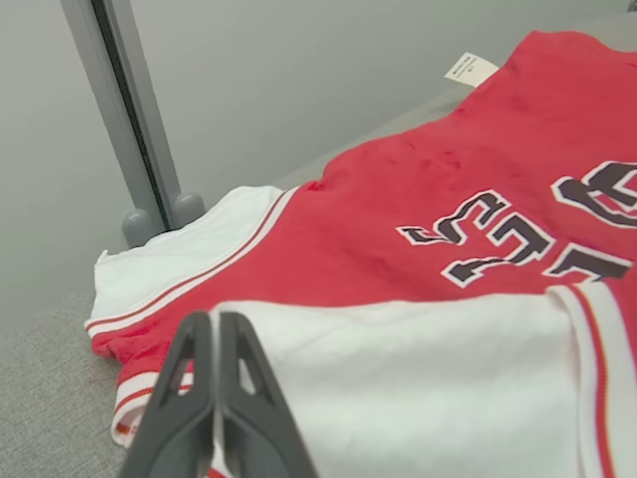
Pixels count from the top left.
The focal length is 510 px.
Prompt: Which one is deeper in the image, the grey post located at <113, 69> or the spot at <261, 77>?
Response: spot at <261, 77>

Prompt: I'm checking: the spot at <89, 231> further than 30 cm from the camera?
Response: yes

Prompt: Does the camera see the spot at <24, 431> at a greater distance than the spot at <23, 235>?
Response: no

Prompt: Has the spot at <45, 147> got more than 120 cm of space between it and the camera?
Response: no

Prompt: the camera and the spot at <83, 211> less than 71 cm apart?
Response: yes

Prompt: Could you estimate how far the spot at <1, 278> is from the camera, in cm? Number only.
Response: 50.8

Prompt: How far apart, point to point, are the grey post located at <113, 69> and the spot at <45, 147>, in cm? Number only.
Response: 10.9

